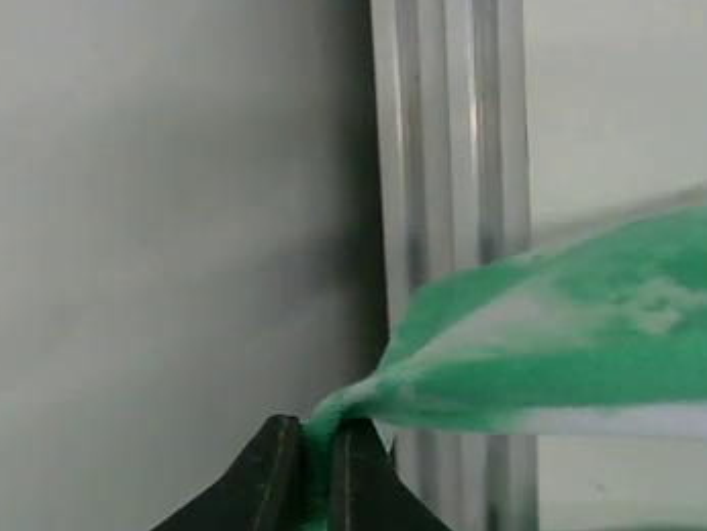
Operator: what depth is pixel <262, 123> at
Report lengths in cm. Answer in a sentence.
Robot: It's roughly 32.7 centimetres from the lens.
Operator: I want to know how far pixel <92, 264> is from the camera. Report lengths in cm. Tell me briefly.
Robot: Roughly 25.1 centimetres from the viewpoint.
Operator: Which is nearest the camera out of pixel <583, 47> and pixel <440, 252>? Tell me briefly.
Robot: Closer: pixel <583, 47>
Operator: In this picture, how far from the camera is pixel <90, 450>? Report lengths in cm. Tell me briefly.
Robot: About 24.9 centimetres.
